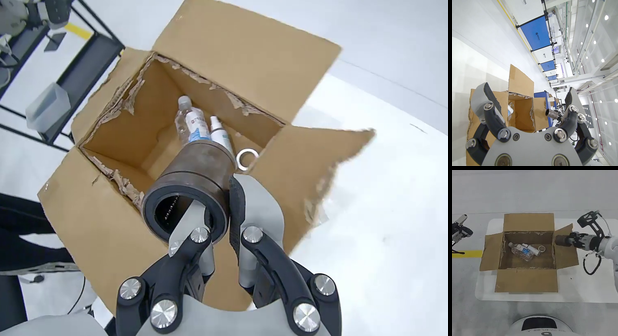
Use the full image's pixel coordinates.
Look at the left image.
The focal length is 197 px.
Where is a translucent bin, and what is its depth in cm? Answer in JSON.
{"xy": [48, 105], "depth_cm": 109.7}
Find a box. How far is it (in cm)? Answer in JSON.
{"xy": [245, 54], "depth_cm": 28.6}
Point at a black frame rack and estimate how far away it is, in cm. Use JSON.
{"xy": [81, 60], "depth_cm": 120.7}
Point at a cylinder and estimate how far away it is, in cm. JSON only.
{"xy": [191, 177], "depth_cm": 10.6}
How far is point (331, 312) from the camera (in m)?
0.062
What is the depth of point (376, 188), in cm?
35.7
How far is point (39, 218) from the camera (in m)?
0.793
